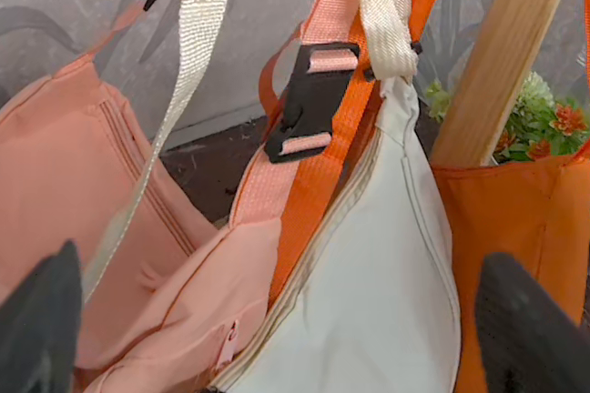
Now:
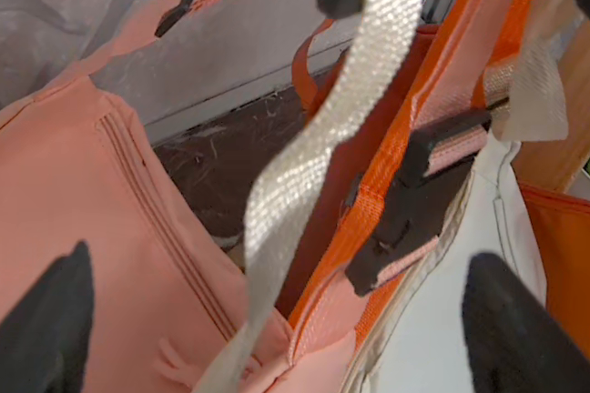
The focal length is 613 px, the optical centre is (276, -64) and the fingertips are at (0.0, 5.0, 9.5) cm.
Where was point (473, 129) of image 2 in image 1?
[345, 50]
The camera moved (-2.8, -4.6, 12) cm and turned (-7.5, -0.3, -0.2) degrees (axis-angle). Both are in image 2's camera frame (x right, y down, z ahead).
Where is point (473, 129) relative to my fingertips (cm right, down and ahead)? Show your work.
Same point in image 1: (345, 50)
Lens distortion: small
Without the rotation = (345, 50) rotated by (7.5, 0.3, 0.2) degrees = (347, -31)
Shift in y = -31 − 129 = -160 px
Pixels from centre = -31 − (-64) = 33 px
Depth = (focal length × move down − pixels from centre × move ahead) ÷ shift = (613 × (-4.6) − 33 × 12) ÷ (-160) = (-2819.8 − 396) ÷ (-160) = -3215.8 ÷ (-160) = 20.1 cm
Right of the camera ≈ 6.4 cm
Down from the camera ≈ 5.9 cm
From the fingertips = (right, down, depth) − fingertips = (6.4, 5.9, 20.1) − (0.0, 5.0, 9.5) = (6.4, 0.9, 10.6) cm
Between the fingers? no
